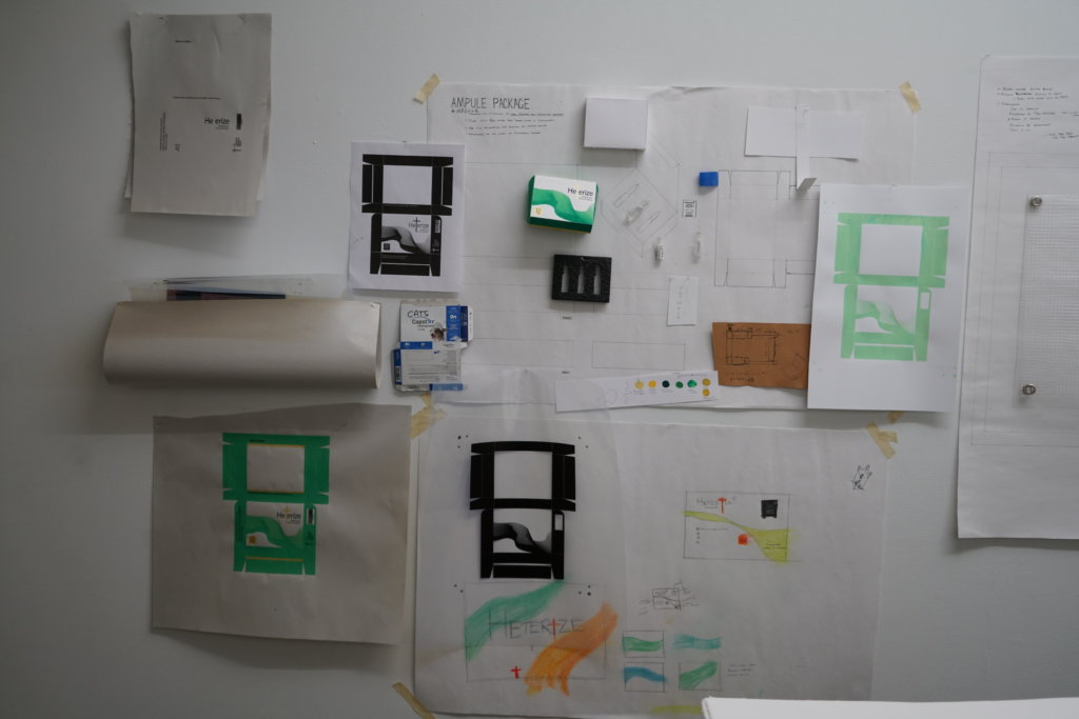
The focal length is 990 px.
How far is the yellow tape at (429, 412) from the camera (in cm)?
193.3
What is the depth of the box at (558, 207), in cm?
185.2
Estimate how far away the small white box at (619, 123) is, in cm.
185.7
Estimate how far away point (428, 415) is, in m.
1.93
